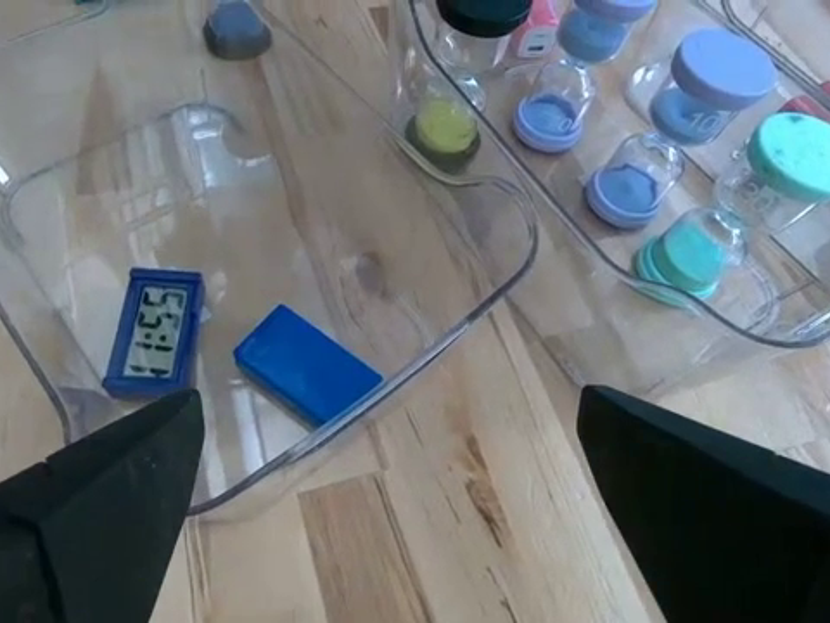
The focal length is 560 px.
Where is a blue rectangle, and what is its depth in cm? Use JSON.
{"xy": [310, 367], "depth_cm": 25.5}
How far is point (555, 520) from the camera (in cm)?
25.1
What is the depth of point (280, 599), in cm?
22.8
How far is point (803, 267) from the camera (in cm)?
32.6
